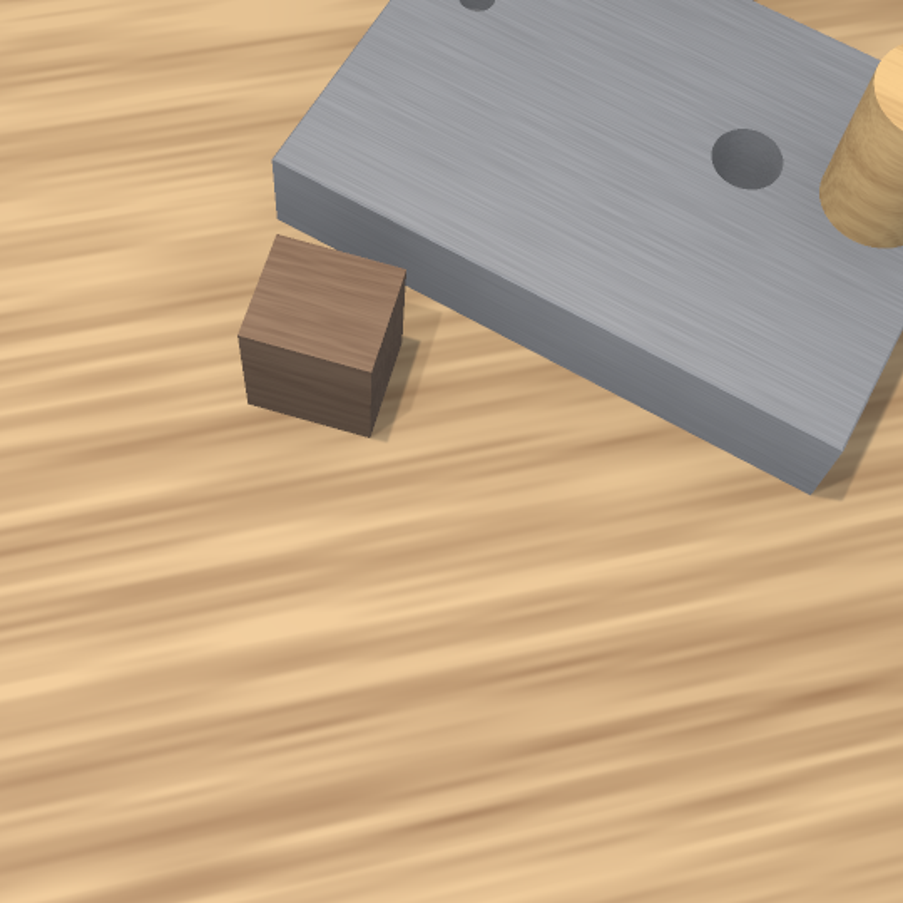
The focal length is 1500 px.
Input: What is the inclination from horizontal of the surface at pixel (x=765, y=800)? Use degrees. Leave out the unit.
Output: 0
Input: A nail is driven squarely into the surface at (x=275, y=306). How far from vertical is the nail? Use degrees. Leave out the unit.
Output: 0
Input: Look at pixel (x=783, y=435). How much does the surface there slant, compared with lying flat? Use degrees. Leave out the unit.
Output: 90
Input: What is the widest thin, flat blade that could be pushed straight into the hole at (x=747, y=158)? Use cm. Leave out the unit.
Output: 1.8
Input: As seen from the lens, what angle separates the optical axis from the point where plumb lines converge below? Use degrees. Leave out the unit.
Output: 24
